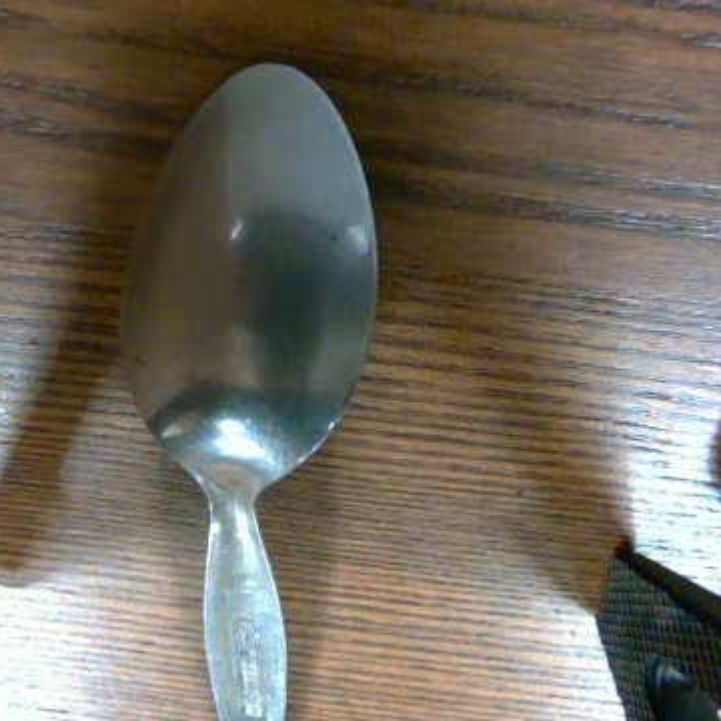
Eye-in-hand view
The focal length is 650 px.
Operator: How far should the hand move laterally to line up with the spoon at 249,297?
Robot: 0.4 cm left
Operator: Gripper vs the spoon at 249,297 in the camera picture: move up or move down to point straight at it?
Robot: up
